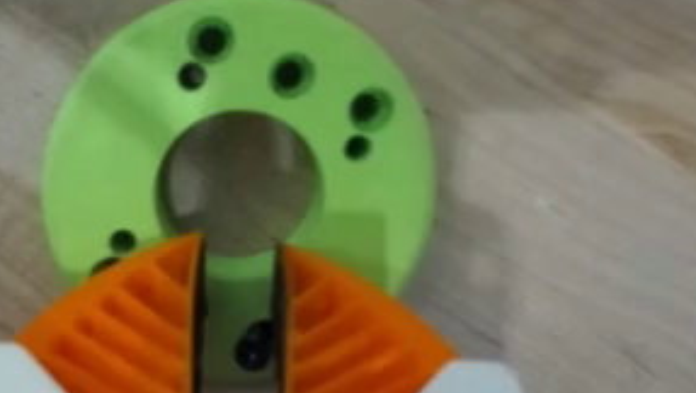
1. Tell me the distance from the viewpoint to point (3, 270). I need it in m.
It's roughly 0.214m from the lens.
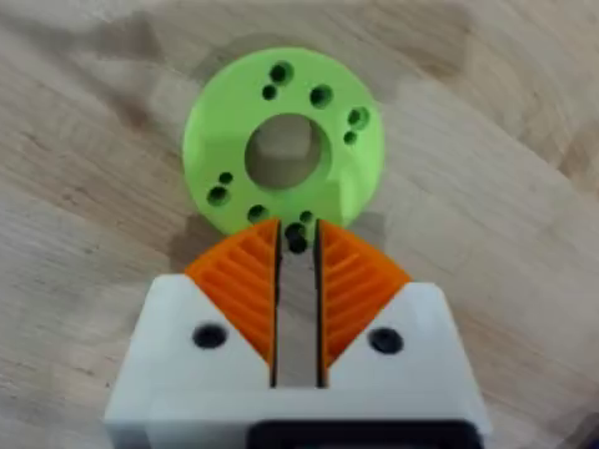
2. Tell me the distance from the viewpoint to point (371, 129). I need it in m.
It's roughly 0.204m from the lens.
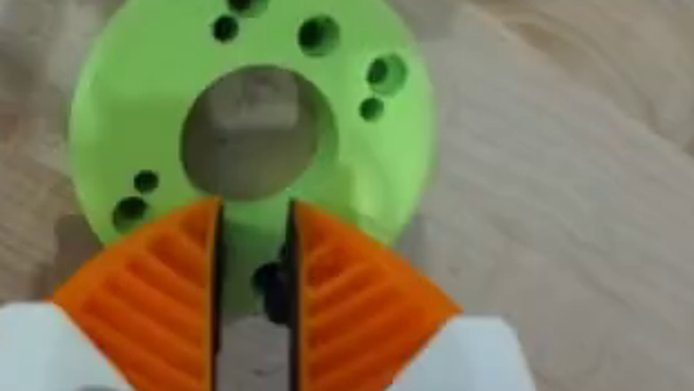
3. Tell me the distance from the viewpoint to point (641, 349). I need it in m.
It's roughly 0.270m from the lens.
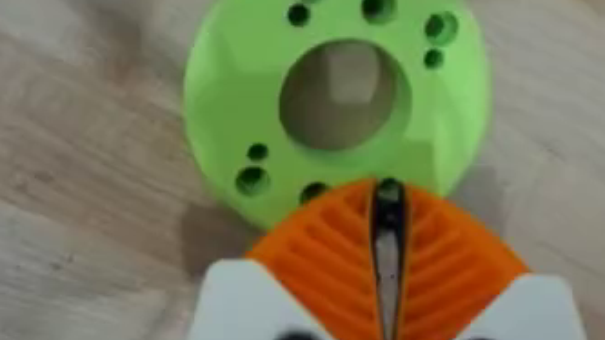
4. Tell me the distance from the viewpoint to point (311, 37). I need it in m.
It's roughly 0.196m from the lens.
